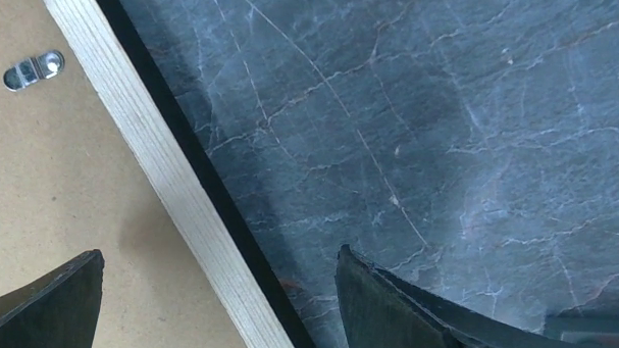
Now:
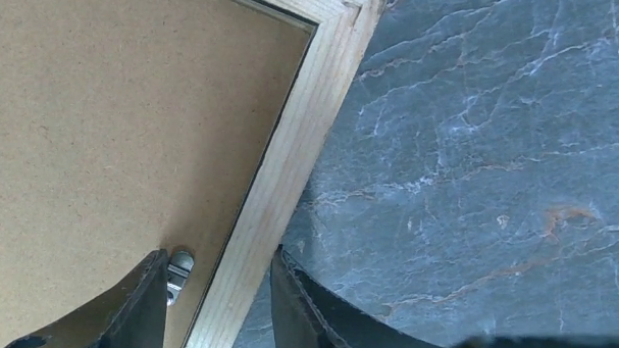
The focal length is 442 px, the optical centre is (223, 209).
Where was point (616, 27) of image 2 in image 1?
[267, 118]
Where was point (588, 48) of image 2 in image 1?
[249, 137]
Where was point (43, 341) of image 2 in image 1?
on the gripper
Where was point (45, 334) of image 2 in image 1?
on the gripper
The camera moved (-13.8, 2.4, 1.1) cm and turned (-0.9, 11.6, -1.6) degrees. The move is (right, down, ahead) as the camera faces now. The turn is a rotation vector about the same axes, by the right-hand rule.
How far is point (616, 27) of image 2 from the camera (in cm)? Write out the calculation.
Match in image 1: (267, 118)
Lens distortion: small
Corrected for the turn = (267, 118) rotated by (0.9, -11.6, 1.6) degrees = (180, 111)
Parallax in x = 180 - 616 = -436 px
Pixels from centre = 180 - 223 = -43 px
Depth = (focal length * move right - pixels from centre * move ahead) / parallax = (442 * (-13.8) - (-43) * 1.1) / (-436) = (-6099.6 - (-47.3)) / (-436) = -6052.3 / (-436) = 13.9 cm
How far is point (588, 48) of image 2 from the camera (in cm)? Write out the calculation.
Match in image 1: (249, 137)
Lens distortion: small
Corrected for the turn = (249, 137) rotated by (0.9, -11.6, 1.6) degrees = (161, 129)
Parallax in x = 161 - 588 = -427 px
Pixels from centre = 161 - 223 = -62 px
Depth = (focal length * move right - pixels from centre * move ahead) / parallax = (442 * (-13.8) - (-62) * 1.1) / (-427) = (-6099.6 - (-68.2)) / (-427) = -6031.4 / (-427) = 14.1 cm
